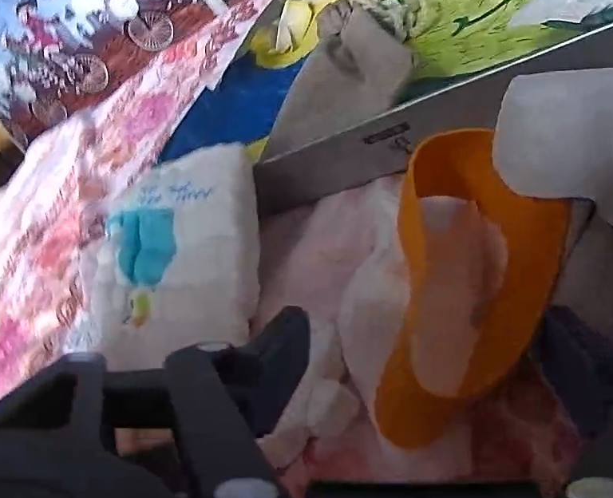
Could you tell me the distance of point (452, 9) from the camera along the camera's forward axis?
34.2 centimetres

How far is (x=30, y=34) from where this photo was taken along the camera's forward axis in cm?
115.0

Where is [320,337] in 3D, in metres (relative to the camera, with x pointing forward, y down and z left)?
(0.238, 0.035, -0.005)

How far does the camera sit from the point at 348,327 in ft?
0.673

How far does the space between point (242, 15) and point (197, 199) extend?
15.50 inches

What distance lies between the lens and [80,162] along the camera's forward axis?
60.7 cm

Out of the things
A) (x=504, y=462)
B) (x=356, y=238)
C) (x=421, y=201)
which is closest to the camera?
(x=504, y=462)

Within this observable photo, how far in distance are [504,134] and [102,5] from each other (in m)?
1.117

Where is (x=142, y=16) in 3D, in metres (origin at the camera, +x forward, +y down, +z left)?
(1.098, -0.449, 0.344)

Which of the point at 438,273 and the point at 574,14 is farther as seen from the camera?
the point at 574,14

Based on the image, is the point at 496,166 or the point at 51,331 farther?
the point at 51,331

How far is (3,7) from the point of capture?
1.103m

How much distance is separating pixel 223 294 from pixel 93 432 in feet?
0.630

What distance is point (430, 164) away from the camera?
182 mm

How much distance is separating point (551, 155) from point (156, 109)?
495mm

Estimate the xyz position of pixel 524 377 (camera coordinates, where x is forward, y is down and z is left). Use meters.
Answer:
(0.164, 0.039, -0.062)

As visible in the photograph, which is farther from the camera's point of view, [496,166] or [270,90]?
[270,90]

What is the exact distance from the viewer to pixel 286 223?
30.6 centimetres

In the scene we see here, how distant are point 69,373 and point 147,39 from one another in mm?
1176

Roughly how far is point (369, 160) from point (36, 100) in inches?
49.85

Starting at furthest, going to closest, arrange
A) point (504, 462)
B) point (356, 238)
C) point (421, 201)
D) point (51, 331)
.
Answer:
point (51, 331), point (356, 238), point (421, 201), point (504, 462)

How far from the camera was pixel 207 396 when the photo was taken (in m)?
0.085

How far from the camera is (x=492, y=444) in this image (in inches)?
6.27
